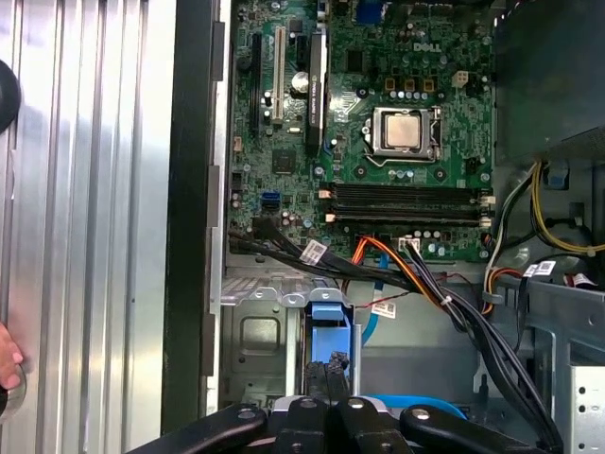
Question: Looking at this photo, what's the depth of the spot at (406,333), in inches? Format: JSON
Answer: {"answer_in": 14.3}

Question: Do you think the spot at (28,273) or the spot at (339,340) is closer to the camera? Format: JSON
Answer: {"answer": "spot at (339,340)"}

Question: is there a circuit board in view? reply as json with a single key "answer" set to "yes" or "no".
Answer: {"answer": "yes"}

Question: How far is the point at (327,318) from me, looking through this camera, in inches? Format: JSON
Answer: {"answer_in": 7.9}

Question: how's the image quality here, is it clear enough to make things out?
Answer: it's a bit soft and low-res, but bright enough to make out the main parts.

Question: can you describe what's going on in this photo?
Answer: an open desktop computer case is seen from above, with a green circuit board at the top and bundles of cables running below it. a black gripper reaches in from the bottom edge, near a bright blue plastic part. on the left there's a ridged silvery metal surface, with a bit of someone's hand at the edge.

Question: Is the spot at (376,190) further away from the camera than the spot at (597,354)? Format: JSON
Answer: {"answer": true}

